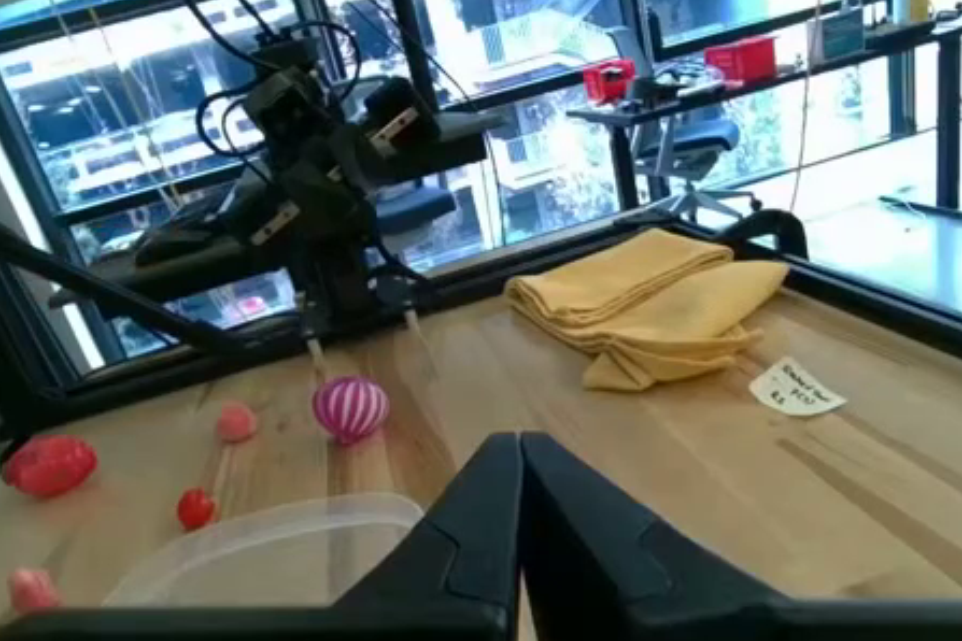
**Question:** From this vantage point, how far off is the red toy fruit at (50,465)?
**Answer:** In camera coordinates, the red toy fruit at (50,465) has a depth of 55.5 cm.

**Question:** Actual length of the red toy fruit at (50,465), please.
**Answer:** The estimate for the length of the red toy fruit at (50,465) is 6.8 cm.

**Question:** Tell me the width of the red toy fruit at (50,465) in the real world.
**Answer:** The span of the red toy fruit at (50,465) from edge to edge is 4.8 cm.

